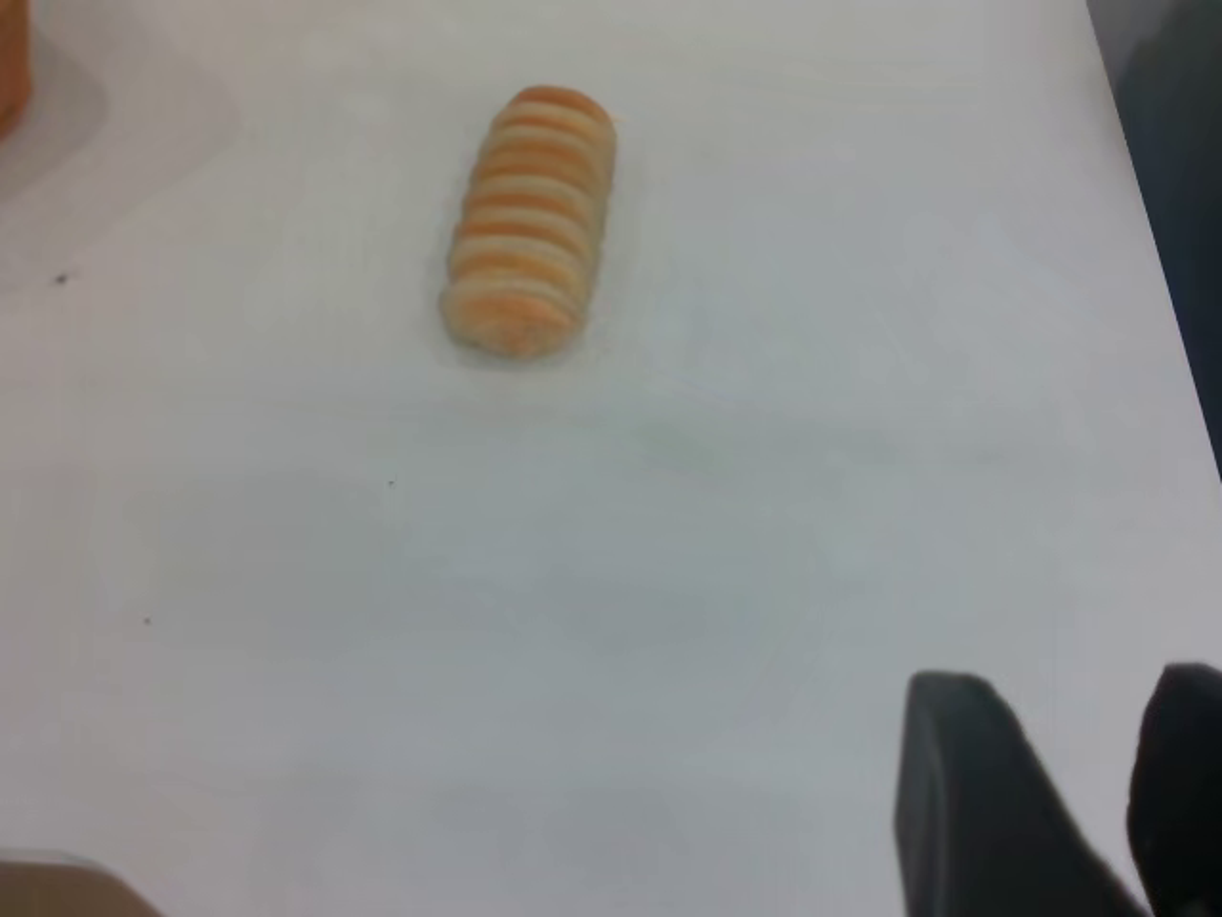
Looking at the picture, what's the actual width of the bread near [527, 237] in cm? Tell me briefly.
About 6.0 centimetres, judging by the image.
